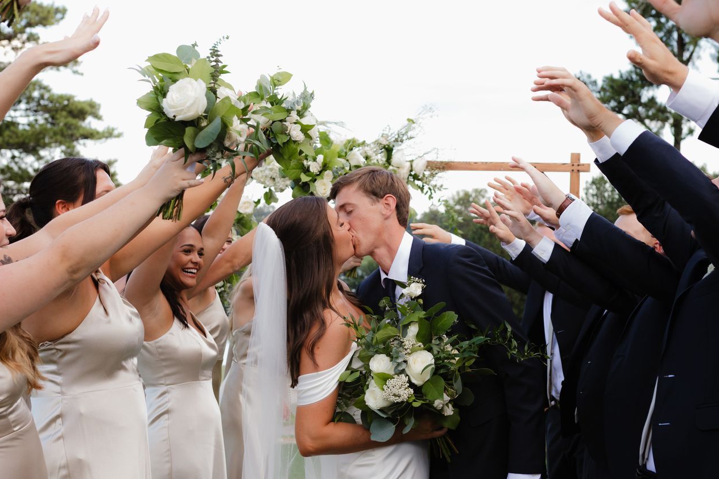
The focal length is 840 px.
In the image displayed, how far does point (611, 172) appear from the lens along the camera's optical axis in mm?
3473

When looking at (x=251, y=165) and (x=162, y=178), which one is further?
(x=251, y=165)

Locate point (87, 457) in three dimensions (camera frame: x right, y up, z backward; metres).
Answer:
(-1.27, -1.02, -3.98)

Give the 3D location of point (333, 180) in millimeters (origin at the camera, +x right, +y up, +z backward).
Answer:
(-153, 343, -4958)

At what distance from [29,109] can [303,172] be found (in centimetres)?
2161

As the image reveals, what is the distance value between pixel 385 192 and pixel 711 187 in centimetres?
206

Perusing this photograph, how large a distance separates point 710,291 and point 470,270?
1311mm

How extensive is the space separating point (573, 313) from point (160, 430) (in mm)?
2697

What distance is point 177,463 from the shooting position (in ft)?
16.0

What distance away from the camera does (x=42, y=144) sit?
78.5ft

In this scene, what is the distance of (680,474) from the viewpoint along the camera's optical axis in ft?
10.1

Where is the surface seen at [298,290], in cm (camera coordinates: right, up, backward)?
(-31, -26, -430)

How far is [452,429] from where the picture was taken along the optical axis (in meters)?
4.08

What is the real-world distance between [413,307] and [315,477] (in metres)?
1.13

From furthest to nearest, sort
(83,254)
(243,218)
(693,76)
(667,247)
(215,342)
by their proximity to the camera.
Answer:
(243,218) → (215,342) → (667,247) → (83,254) → (693,76)

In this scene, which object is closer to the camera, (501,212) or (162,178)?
(162,178)

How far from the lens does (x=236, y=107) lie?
3329 mm

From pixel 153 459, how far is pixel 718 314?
3215 mm

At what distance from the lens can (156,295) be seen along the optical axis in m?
5.01

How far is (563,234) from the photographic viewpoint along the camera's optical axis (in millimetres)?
4064

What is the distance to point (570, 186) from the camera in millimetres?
7862

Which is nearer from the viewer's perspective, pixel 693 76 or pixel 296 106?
pixel 693 76

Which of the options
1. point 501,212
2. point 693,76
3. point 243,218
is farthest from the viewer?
point 243,218
